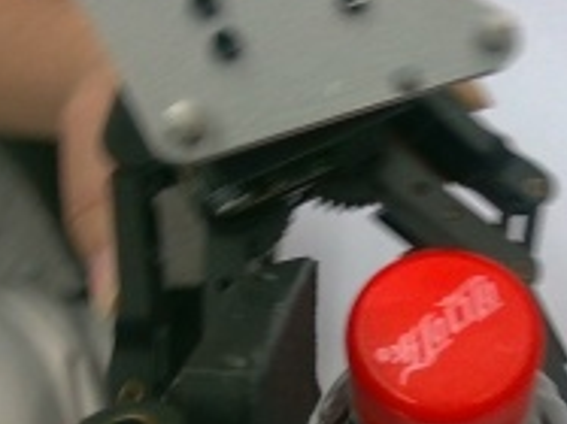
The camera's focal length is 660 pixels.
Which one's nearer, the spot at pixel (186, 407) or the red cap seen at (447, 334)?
spot at pixel (186, 407)
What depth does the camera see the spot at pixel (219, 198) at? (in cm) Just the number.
15.4
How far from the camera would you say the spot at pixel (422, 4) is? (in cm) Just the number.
11.1
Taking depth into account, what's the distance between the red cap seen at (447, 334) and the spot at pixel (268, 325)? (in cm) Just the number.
2.8
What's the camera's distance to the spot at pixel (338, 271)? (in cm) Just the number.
34.9
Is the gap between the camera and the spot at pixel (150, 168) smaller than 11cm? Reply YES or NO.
NO
